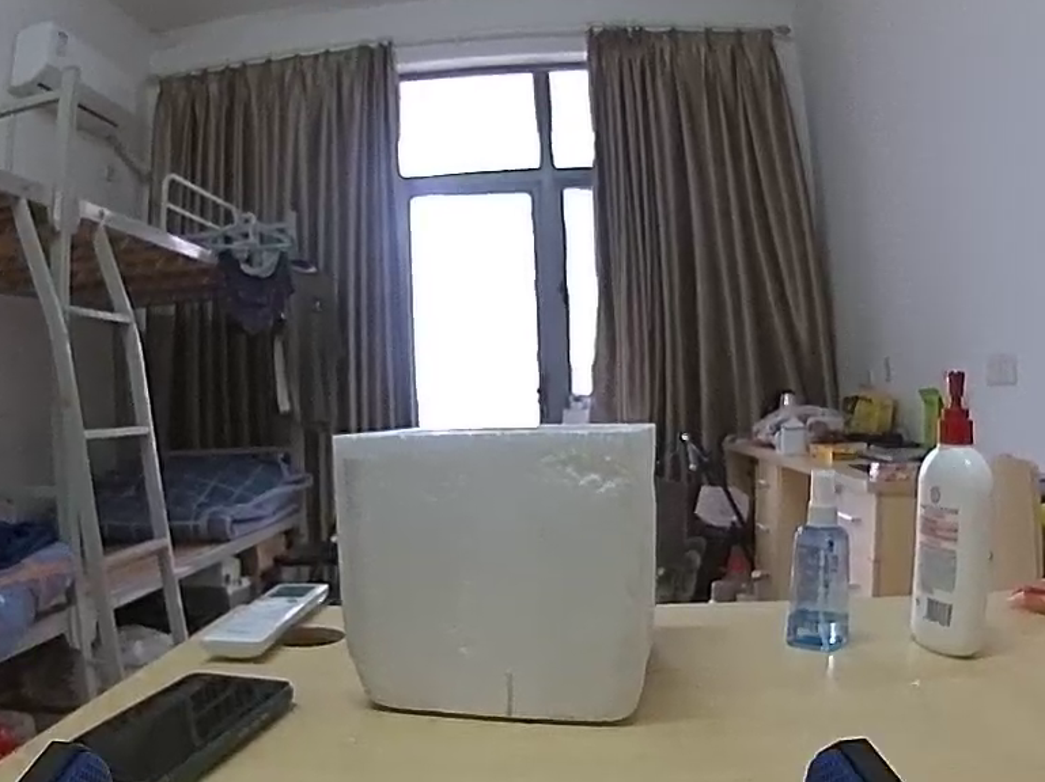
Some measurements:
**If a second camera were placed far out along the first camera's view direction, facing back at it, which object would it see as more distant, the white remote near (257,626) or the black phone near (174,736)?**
the black phone

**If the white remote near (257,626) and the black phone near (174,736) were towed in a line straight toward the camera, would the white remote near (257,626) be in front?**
no

